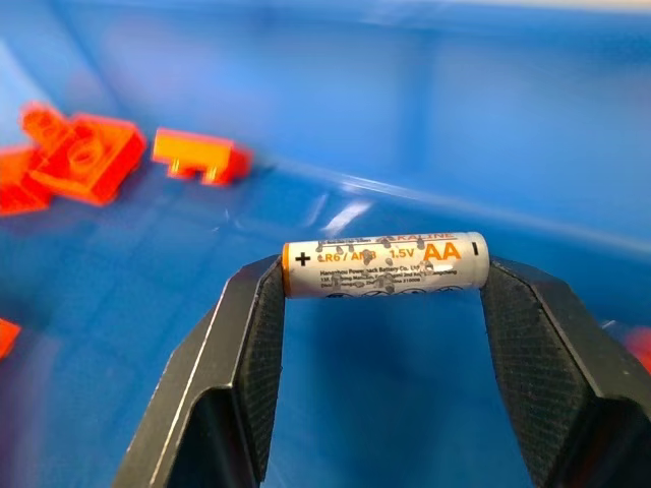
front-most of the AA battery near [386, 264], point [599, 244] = AA battery near [386, 264]
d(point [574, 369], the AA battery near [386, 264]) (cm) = 4
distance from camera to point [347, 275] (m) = 0.09
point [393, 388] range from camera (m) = 0.10
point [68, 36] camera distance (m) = 0.15
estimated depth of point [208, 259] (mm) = 145
